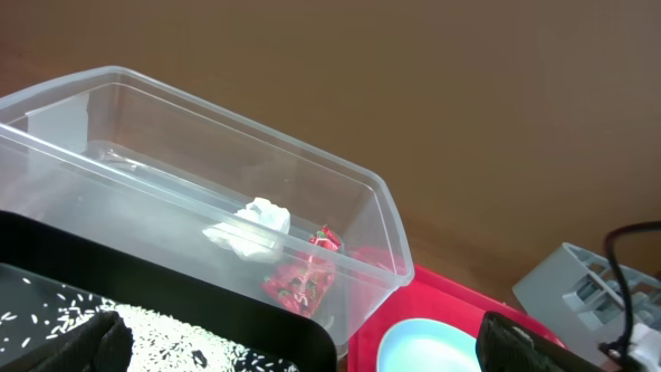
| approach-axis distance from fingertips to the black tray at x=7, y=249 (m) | 0.142 |
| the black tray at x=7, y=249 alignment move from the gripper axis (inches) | 8.3 to the left; 2.8 down |
